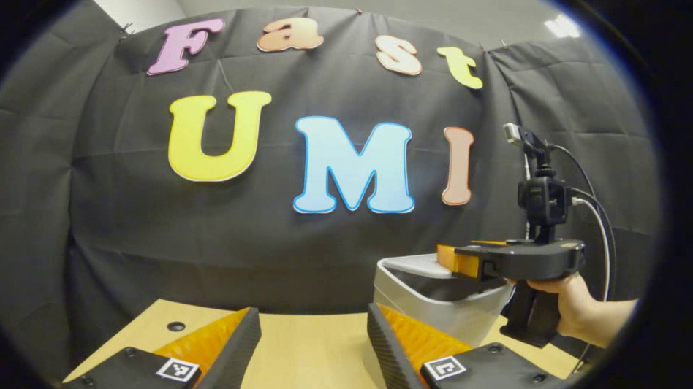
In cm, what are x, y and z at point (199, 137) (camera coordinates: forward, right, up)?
(57.1, -41.9, 20.1)

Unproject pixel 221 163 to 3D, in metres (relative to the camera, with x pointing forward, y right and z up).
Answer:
(0.592, -0.349, 0.108)

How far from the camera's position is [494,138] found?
2.677 feet

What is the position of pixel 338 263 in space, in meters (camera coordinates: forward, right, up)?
(0.676, -0.021, -0.236)

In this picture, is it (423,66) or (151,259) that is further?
(423,66)

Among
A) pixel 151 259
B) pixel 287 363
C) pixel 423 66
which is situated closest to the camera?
pixel 287 363

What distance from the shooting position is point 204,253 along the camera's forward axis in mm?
572

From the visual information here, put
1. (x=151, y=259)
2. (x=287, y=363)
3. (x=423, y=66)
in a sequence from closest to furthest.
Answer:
(x=287, y=363), (x=151, y=259), (x=423, y=66)

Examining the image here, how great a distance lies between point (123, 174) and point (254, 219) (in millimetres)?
495

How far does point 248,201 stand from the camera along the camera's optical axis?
0.615 meters

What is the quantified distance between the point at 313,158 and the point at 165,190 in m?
0.463

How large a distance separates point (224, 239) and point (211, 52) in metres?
0.749

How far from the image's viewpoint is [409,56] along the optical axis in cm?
73.7

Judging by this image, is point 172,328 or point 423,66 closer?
point 172,328

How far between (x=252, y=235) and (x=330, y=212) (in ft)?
0.781

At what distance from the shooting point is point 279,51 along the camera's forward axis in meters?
0.646

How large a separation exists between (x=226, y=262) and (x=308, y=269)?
248 millimetres

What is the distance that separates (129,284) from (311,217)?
71.3 centimetres

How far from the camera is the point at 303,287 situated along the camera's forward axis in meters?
0.657

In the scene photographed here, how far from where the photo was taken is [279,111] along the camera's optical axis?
0.644 meters

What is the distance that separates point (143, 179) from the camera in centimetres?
52.1

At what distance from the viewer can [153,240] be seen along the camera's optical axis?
526 millimetres

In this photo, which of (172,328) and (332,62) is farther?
(332,62)
